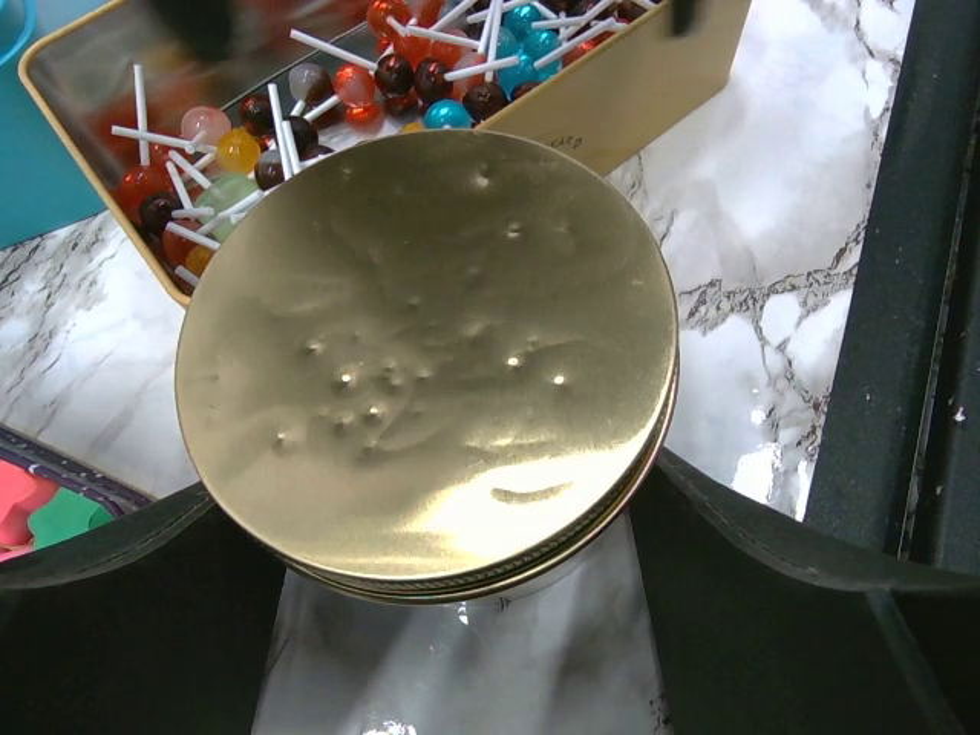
**Question:** Tell the distance of the fingers tips to the round gold metal disc located at (429,352). (in millimeters)
**Answer:** 59 mm

